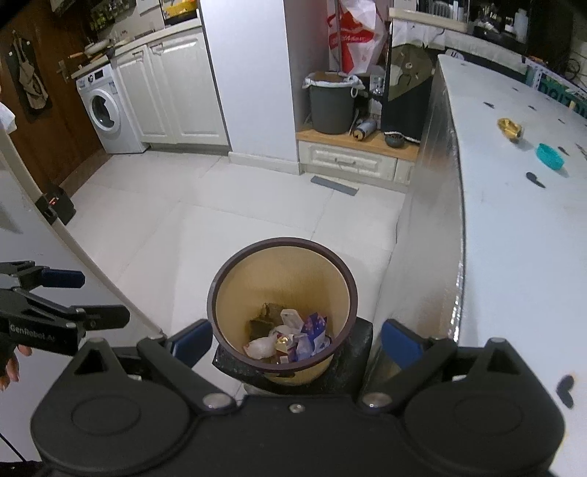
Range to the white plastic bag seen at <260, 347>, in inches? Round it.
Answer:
~21 in.
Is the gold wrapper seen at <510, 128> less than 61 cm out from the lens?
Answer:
Yes.
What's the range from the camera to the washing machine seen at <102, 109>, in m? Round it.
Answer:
~1.60 m.
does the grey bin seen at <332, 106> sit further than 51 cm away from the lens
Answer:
Yes.
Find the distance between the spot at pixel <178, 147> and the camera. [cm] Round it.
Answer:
~177 cm.
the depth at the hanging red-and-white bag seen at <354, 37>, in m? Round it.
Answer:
~0.96 m.
